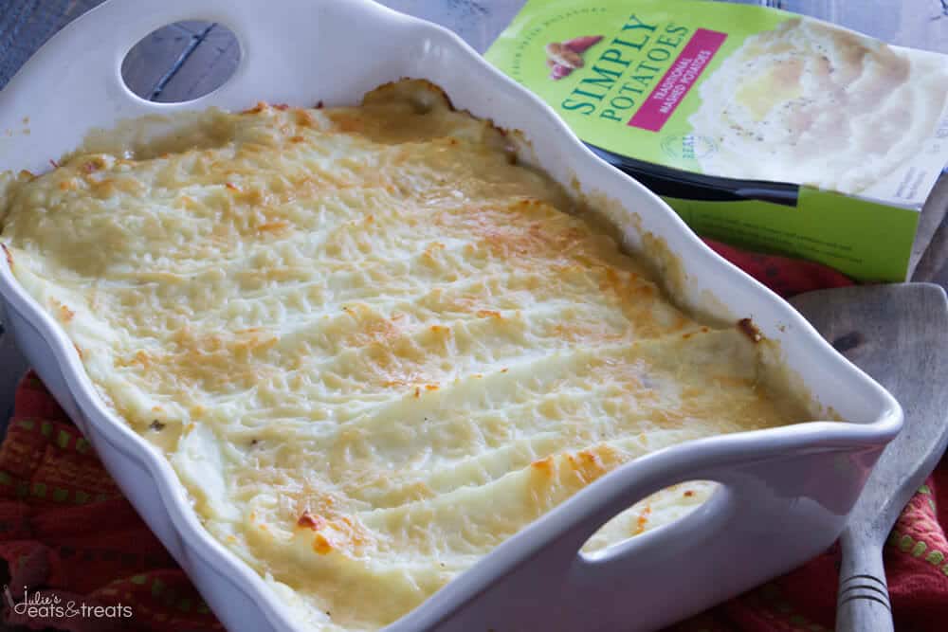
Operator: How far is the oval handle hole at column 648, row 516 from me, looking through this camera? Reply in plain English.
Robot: The depth of the oval handle hole at column 648, row 516 is 86.7 centimeters.
